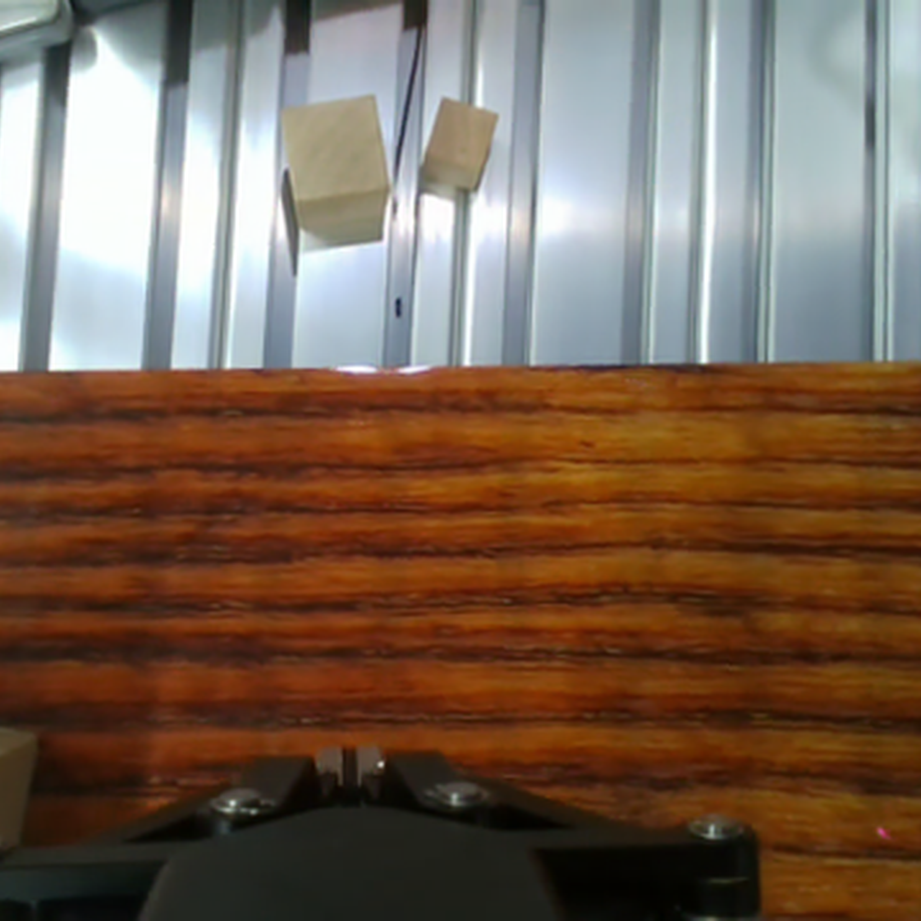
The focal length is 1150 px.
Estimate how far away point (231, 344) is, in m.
0.386
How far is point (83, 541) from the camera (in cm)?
37.7
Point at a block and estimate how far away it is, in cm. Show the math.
Location: (331, 129)
Edge pixels: (329, 104), (349, 243)
Size in the image = √((349 − 329)² + (243 − 104)²) = 140 px
Actual size ≈ 4.6 cm
Depth = focal length × actual size / size in the image = 1150 × 4.6 / 140 = 37.8 cm
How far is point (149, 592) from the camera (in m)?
0.376
